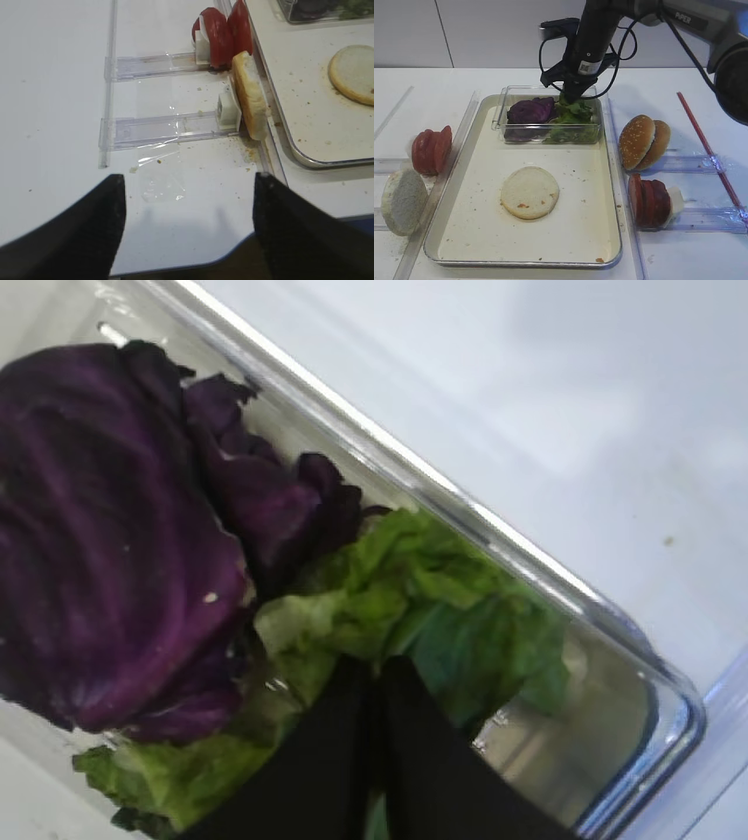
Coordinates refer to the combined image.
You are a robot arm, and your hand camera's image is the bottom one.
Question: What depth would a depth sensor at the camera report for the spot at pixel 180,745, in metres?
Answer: around 0.145 metres

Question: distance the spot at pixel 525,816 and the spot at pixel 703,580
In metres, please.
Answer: around 0.129 metres

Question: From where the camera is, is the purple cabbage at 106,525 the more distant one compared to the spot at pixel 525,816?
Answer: yes

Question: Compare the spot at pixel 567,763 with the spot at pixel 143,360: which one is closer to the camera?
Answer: the spot at pixel 143,360

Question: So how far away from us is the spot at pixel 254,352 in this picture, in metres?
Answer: around 0.157 metres

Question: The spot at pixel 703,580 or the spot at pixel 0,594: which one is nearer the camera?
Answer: the spot at pixel 0,594

